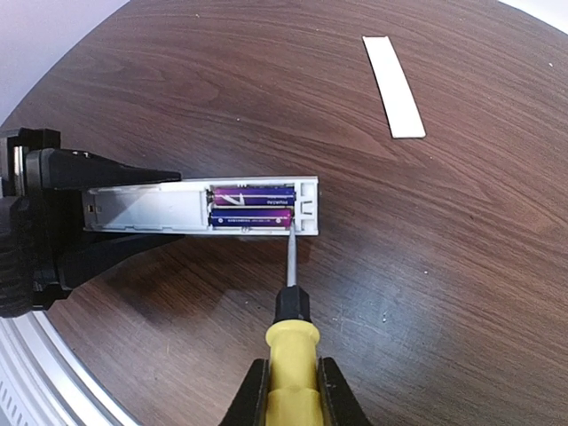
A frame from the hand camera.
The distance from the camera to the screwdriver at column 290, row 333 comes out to 4 in.
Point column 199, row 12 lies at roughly 15 in from the camera.
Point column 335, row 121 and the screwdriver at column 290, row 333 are 8 in apart.
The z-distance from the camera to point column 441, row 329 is 7 in.
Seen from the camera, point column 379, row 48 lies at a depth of 11 in.
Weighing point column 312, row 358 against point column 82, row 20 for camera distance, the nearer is point column 312, row 358.
